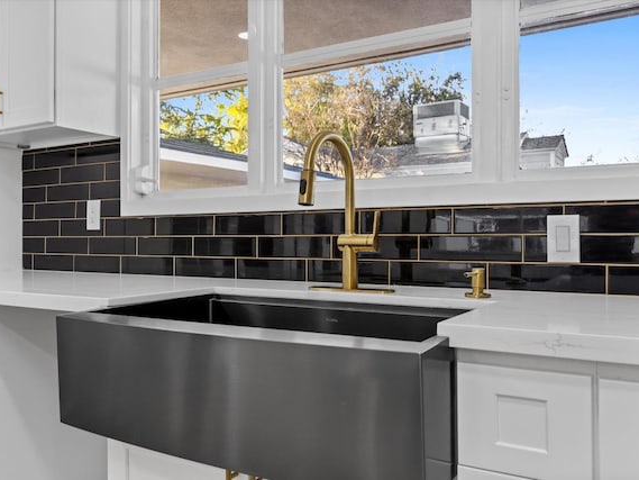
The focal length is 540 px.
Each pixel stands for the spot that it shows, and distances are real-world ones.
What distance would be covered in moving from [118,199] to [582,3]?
1.76 m

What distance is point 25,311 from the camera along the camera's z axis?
66.9 inches

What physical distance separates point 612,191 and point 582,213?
0.09 meters

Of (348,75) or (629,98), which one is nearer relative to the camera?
(629,98)

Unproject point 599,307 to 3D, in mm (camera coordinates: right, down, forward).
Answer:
(568, 137, 1094)

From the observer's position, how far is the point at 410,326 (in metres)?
1.27

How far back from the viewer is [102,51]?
2117 millimetres

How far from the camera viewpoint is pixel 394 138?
172 cm

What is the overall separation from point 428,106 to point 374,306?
687mm

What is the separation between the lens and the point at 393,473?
72 cm

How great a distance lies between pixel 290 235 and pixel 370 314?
57 centimetres

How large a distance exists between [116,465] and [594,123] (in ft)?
4.71

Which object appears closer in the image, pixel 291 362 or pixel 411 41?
pixel 291 362

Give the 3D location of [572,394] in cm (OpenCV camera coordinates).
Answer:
(35, 21, 75)

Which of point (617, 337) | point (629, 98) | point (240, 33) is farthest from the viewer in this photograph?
point (240, 33)

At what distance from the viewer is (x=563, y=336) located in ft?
2.51

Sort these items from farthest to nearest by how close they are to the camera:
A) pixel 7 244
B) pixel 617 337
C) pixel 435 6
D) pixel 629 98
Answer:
pixel 7 244, pixel 435 6, pixel 629 98, pixel 617 337

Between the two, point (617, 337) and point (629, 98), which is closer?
point (617, 337)

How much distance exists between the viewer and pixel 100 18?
210 centimetres

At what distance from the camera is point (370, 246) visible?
144 cm

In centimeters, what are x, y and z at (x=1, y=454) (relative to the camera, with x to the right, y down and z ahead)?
(-96, 65, 167)

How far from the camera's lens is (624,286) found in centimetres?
131

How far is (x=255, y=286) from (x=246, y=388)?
805mm
